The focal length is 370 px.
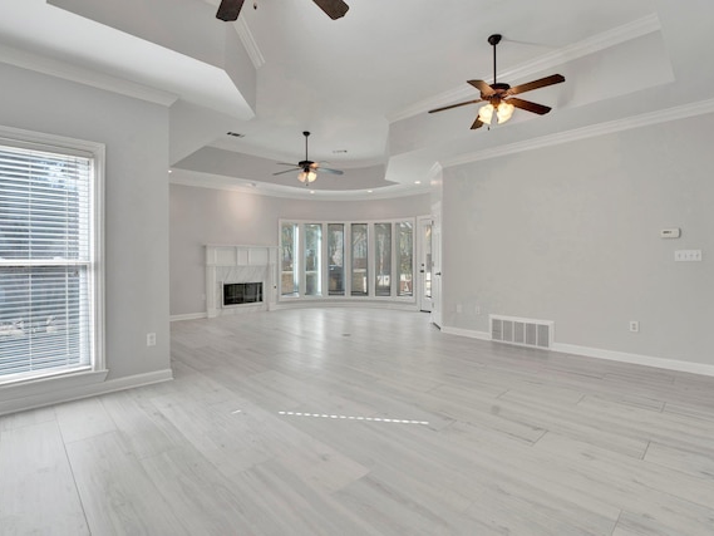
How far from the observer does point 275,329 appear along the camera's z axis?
6396 mm

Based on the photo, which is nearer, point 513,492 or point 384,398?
point 513,492

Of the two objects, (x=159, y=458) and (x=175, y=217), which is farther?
(x=175, y=217)

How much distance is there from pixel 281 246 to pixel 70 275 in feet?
20.1

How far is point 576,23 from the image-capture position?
3.33 meters

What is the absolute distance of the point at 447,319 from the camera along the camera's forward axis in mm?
6088

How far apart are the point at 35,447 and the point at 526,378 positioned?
401 cm

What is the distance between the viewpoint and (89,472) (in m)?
2.06

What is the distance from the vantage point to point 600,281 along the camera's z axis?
446 centimetres

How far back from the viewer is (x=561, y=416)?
9.18ft

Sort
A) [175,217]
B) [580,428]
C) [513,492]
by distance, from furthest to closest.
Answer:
[175,217]
[580,428]
[513,492]

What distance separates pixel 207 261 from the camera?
305 inches

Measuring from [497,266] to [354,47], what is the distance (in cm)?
350

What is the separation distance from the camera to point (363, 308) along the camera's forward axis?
9.30m

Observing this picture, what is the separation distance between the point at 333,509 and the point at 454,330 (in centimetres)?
453

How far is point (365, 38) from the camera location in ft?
11.8

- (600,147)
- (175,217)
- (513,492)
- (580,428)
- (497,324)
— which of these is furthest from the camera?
(175,217)

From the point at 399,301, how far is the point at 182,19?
7337mm

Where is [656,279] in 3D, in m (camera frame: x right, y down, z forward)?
(3.35, 0.13, 4.09)

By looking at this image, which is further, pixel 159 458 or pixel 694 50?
pixel 694 50

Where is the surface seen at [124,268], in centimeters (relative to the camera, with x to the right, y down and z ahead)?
(-216, 0, 339)

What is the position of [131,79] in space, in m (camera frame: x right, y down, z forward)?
(-2.03, -1.69, 3.28)

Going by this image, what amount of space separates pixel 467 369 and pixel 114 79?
443cm
